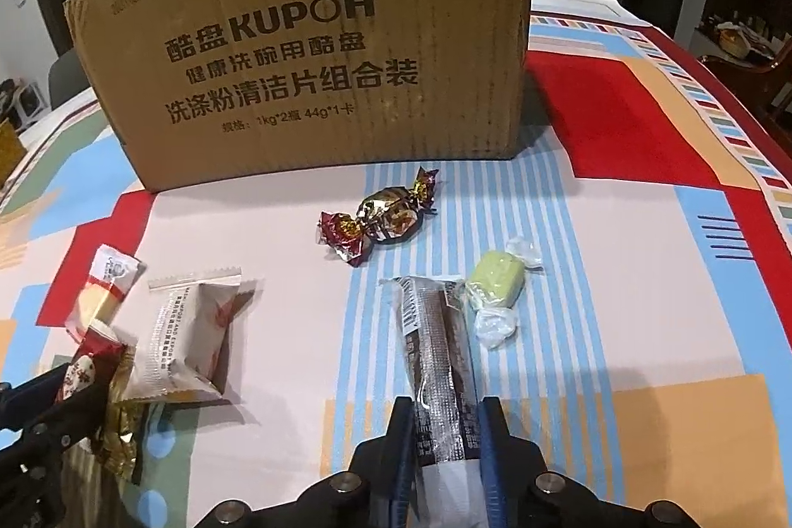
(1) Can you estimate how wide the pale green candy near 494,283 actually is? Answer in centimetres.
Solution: 2
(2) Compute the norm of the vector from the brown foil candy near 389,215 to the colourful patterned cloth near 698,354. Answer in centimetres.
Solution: 14
